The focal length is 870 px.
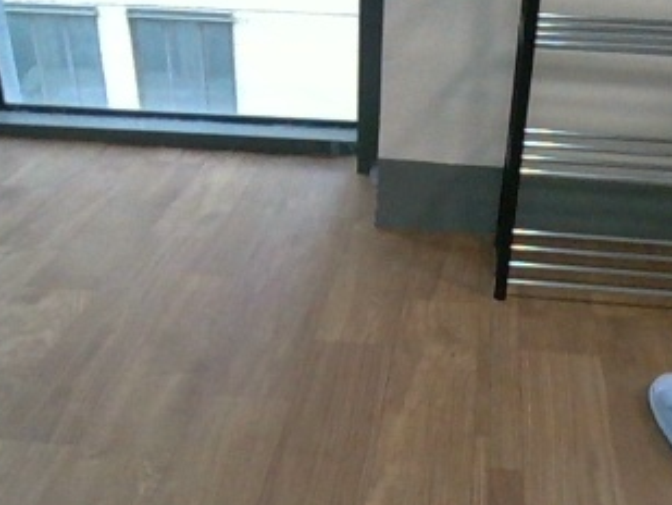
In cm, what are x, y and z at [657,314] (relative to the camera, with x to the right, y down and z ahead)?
(44.0, 8.4, 116.2)

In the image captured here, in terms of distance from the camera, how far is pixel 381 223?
1.413 m

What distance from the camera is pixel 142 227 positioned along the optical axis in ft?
4.855

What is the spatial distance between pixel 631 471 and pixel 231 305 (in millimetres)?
586

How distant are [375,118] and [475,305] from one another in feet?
1.855

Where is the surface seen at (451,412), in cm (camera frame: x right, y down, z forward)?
(13.1, 18.1, 96.8)

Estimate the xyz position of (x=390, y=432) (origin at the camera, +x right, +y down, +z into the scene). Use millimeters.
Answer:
(60, 197, 935)

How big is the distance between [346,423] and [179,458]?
185mm

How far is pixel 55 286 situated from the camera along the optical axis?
50.58 inches

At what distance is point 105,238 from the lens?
4.713ft

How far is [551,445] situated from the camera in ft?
2.991

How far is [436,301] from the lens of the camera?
121.0 centimetres

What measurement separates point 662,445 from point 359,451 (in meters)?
0.326

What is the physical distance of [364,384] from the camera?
1.024m

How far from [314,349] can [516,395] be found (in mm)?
264

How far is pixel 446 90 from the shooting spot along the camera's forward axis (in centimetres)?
125.8

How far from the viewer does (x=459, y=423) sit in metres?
0.950
